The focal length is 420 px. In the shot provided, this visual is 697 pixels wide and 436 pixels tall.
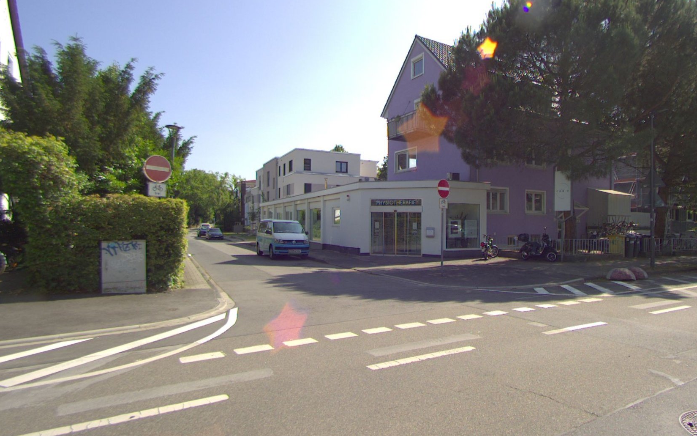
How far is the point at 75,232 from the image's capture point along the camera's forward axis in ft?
27.9

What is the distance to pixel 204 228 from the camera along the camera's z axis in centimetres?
6479

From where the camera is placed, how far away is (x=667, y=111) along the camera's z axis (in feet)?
51.4

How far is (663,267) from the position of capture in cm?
1457

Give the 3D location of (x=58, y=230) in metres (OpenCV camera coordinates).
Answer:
(-5.55, 0.24, 8.39)

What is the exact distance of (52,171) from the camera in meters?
8.32

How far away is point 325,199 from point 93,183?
1615cm

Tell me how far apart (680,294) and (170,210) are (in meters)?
11.3

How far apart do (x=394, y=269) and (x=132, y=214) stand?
26.5 ft

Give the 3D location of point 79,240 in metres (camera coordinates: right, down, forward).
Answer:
(-5.28, 0.43, 8.56)

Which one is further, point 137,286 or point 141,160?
point 141,160

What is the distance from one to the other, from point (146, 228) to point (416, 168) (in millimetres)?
19025

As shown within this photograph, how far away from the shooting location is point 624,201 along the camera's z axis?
2688 centimetres

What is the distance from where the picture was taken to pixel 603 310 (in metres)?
7.15

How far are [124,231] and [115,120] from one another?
474cm

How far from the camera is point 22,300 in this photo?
7743mm

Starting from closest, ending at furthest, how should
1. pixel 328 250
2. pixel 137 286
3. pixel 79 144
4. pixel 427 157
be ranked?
pixel 137 286, pixel 79 144, pixel 328 250, pixel 427 157

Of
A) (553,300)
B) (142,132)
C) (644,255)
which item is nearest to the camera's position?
(553,300)

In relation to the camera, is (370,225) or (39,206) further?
(370,225)

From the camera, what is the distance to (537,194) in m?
26.1

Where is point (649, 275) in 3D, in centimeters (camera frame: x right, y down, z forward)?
(908, 168, 1198)

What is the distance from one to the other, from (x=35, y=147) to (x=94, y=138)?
10.8 feet

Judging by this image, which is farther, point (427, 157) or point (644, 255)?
point (427, 157)
